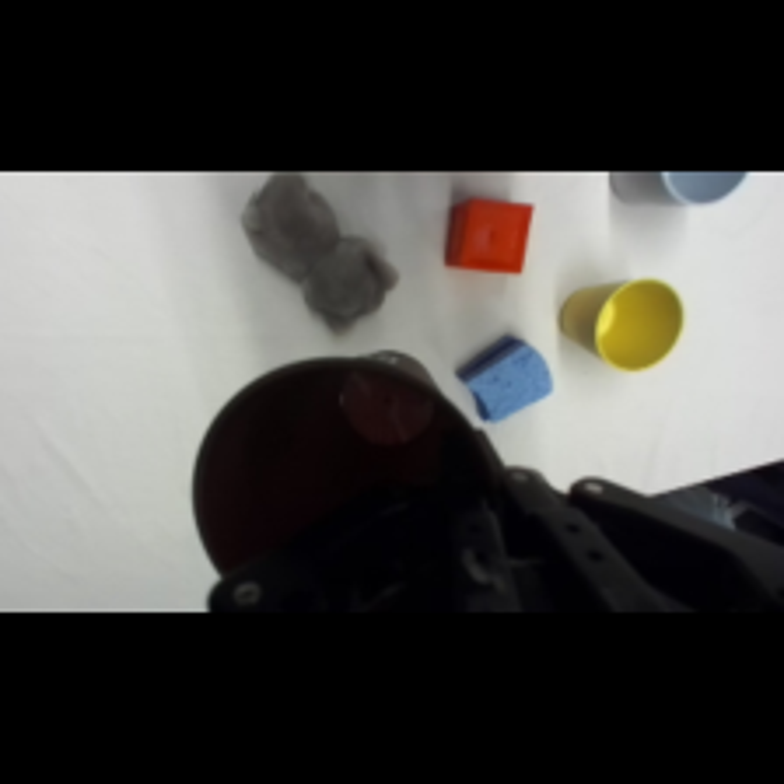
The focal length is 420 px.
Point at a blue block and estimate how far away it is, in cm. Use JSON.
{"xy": [509, 376], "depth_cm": 40.2}
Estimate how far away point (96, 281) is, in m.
0.38
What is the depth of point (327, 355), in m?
0.42
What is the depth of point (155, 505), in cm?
44.3
